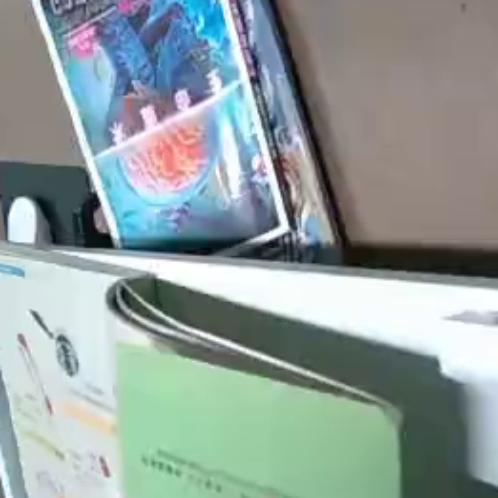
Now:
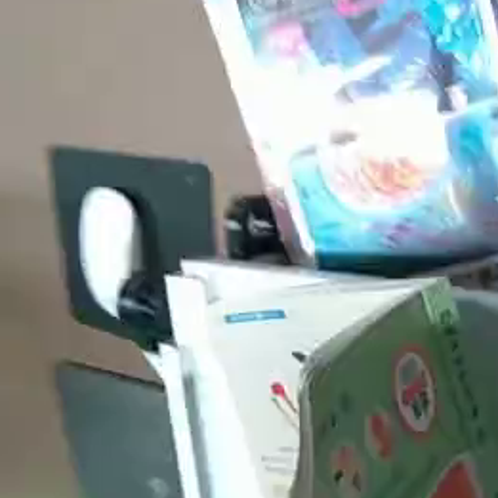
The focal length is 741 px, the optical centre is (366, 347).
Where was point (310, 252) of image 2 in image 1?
[116, 239]
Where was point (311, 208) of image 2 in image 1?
[115, 197]
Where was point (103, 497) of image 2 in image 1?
hidden
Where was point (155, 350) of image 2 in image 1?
out of view
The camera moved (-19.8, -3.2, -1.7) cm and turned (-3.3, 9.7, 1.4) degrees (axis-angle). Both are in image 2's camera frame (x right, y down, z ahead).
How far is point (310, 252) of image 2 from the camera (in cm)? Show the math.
In image 1: (116, 239)
Lens distortion: small
With the camera's turn undone = (116, 239) rotated by (3.3, -9.7, -1.4) degrees = (-41, 193)
Parallax in x = -41 − 310 = -351 px
Pixels from centre = -41 − 366 = -407 px
Depth = (focal length × move right − pixels from centre × move ahead) ÷ parallax = (741 × (-19.8) − (-407) × (-1.7)) ÷ (-351) = (-14671.8 − 691.9) ÷ (-351) = -15363.7 ÷ (-351) = 43.8 cm
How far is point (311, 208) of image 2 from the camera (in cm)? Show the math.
In image 1: (115, 197)
Lens distortion: small
With the camera's turn undone = (115, 197) rotated by (3.3, -9.7, -1.4) degrees = (-44, 147)
Parallax in x = -44 − 311 = -355 px
Pixels from centre = -44 − 366 = -410 px
Depth = (focal length × move right − pixels from centre × move ahead) ÷ parallax = (741 × (-19.8) − (-410) × (-1.7)) ÷ (-355) = (-14671.8 − 697) ÷ (-355) = -15368.8 ÷ (-355) = 43.3 cm
